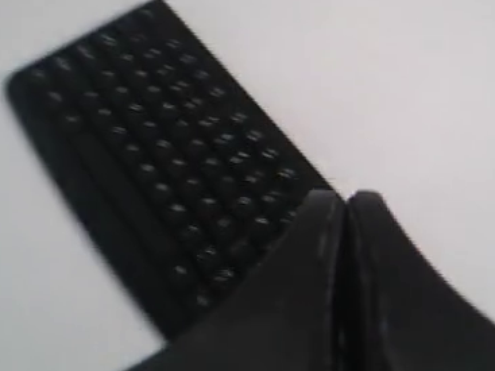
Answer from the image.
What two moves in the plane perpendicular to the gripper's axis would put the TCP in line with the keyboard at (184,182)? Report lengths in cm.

left by 10.2 centimeters / down by 14.8 centimeters

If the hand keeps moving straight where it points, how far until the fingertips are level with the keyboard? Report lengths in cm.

roughly 30.6 centimeters

